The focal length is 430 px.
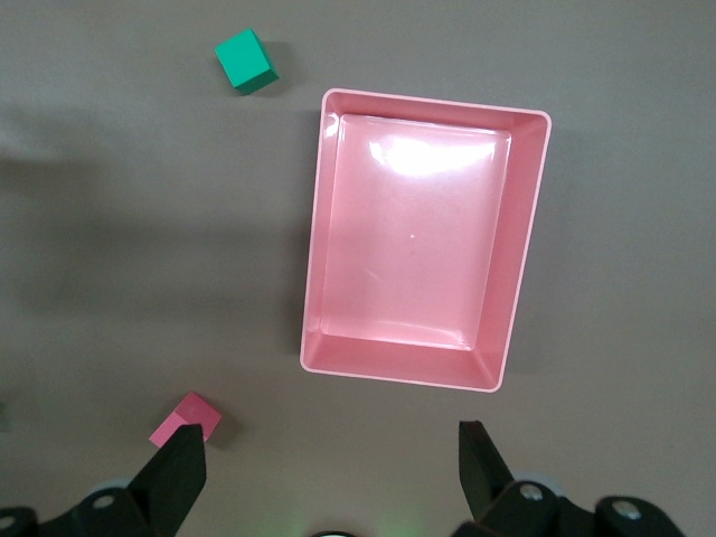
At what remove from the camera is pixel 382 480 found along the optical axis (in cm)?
66.4

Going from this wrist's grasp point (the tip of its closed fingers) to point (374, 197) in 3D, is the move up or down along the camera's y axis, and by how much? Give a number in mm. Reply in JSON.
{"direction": "up", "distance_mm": 155}

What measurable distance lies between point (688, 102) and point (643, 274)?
0.219m

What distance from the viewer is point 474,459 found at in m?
0.127

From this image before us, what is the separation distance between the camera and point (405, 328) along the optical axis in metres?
0.607

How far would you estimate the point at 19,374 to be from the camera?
0.650 meters

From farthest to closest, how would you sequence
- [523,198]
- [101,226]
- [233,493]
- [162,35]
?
[233,493], [101,226], [162,35], [523,198]

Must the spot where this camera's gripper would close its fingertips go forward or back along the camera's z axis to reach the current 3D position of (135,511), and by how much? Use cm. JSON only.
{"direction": "back", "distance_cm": 6.4}

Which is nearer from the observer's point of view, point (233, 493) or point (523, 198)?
point (523, 198)

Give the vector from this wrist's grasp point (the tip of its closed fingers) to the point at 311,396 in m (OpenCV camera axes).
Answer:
(-0.061, 0.126, 0.474)

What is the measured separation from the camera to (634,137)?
0.538 m

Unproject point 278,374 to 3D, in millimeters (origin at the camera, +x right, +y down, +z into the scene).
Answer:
(-121, 152, 632)

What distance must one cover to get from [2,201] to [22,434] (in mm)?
364

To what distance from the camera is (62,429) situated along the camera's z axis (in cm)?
66.9

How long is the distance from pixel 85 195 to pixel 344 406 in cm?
46.7

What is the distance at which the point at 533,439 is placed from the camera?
2.089 ft

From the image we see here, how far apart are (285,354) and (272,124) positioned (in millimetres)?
316

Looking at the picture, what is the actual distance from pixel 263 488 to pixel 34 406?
1.233 ft

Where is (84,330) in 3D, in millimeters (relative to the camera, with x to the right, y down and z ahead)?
(-405, 88, 630)

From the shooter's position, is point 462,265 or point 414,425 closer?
point 462,265

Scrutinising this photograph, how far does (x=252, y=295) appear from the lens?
1.992 feet

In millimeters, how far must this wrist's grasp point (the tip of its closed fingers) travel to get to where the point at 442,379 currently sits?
386

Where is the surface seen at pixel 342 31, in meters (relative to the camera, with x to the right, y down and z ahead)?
(-0.022, -0.292, 0.527)

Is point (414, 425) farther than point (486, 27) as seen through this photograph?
Yes

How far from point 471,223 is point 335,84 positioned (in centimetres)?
24.9

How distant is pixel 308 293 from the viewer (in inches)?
19.88

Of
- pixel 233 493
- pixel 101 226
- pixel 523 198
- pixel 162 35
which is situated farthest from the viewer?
pixel 233 493
